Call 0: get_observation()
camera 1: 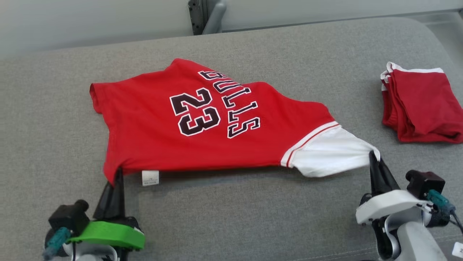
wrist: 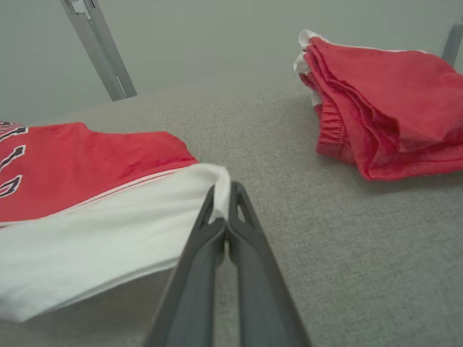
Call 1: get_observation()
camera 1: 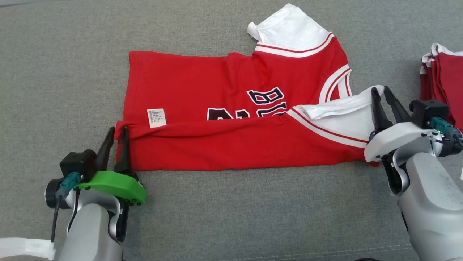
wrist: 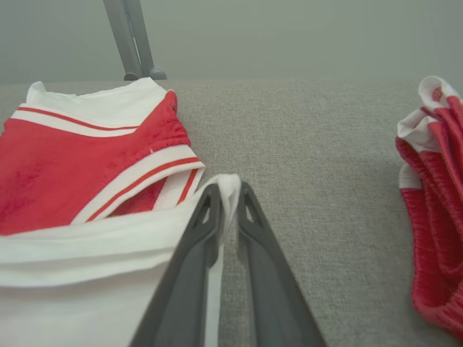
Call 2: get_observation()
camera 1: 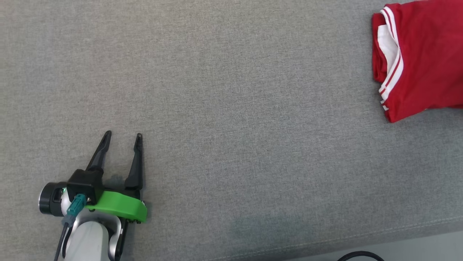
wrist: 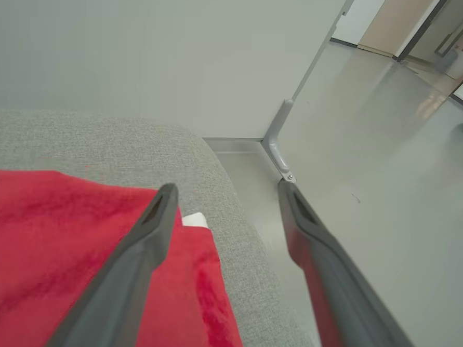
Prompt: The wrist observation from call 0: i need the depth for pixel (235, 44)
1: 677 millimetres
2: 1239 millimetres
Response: 1

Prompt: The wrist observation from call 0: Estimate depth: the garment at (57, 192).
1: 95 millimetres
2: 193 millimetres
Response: 2

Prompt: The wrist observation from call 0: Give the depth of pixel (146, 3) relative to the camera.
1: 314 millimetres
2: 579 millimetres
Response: 2

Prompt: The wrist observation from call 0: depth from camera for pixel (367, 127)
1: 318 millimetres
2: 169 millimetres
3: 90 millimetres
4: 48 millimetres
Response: 2

